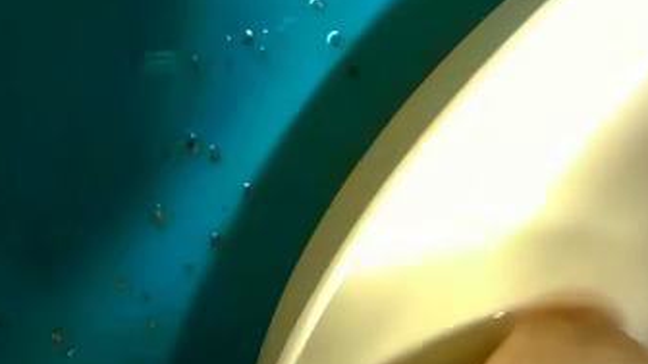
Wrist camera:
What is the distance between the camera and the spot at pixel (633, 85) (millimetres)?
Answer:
96 mm
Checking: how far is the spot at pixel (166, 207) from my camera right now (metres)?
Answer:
0.079 m
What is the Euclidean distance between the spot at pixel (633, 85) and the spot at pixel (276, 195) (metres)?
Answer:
0.053 m
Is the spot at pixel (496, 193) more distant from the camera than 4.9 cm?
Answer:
yes
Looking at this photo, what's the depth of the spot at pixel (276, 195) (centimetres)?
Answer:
8.4 cm
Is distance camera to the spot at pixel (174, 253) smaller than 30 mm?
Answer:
no
